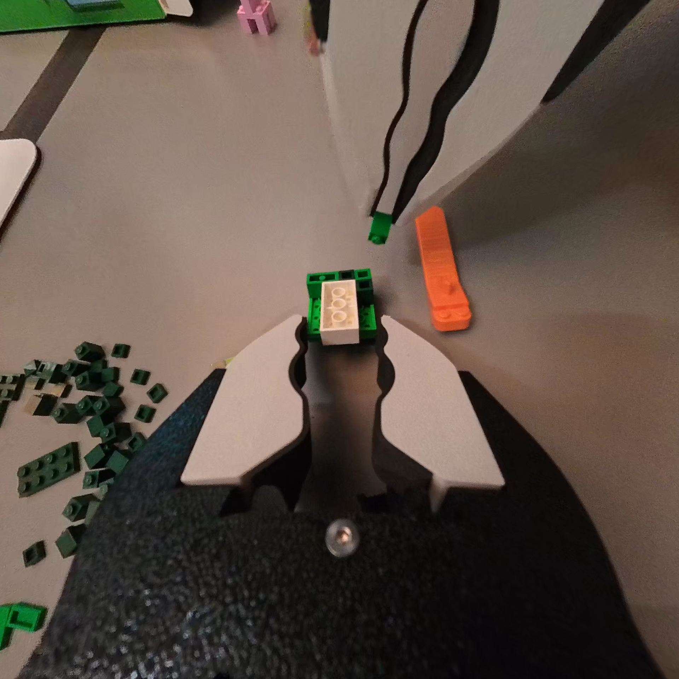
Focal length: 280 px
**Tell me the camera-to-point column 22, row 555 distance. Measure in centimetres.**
Approximately 14.1 cm.

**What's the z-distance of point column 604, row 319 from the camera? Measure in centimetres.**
It's about 13.1 cm away.

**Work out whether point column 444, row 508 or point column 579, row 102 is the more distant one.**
Probably point column 579, row 102.

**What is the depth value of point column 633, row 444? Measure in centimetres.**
Point column 633, row 444 sits about 11.5 cm away.

